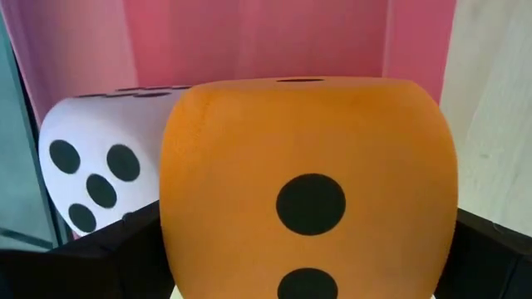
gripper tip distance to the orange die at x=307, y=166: 5 cm
